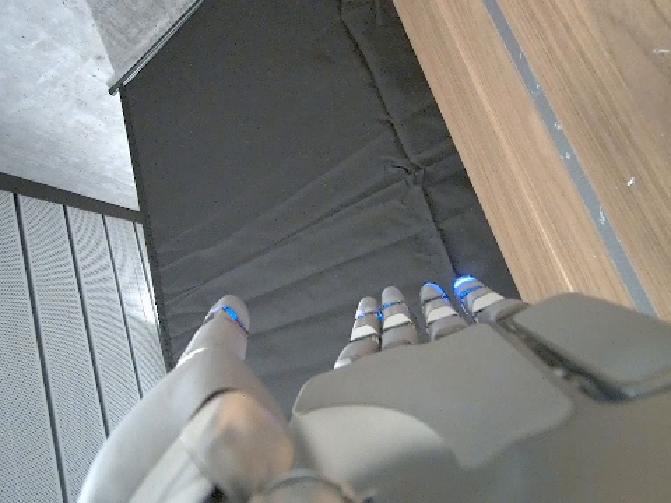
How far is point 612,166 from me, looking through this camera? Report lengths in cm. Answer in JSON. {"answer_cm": 22.1}
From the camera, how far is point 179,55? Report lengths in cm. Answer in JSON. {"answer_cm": 95.9}
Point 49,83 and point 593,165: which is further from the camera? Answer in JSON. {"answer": "point 49,83"}
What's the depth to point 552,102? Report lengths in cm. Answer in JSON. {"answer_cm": 25.8}
